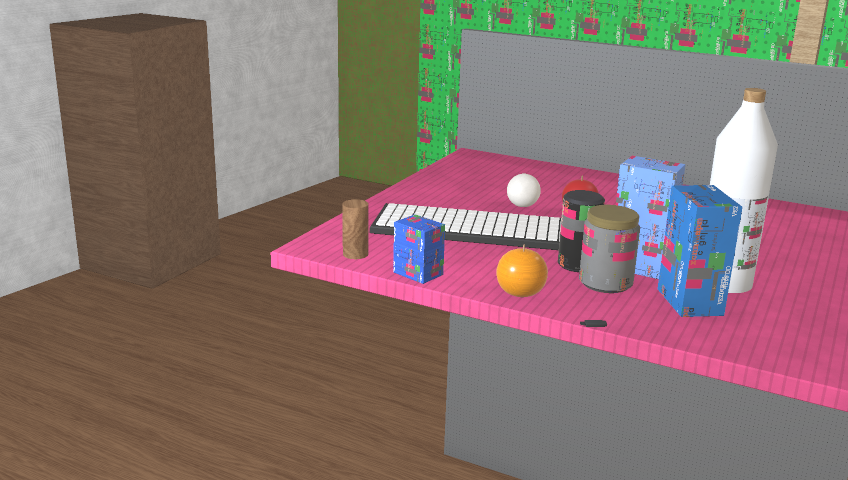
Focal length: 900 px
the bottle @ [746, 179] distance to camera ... 1.33 m
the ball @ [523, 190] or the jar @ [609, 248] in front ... the jar
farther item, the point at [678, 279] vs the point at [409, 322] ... the point at [409, 322]
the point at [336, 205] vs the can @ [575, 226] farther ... the point at [336, 205]
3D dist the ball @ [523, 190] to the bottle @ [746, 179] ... 0.47 m
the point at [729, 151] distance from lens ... 1.33 m
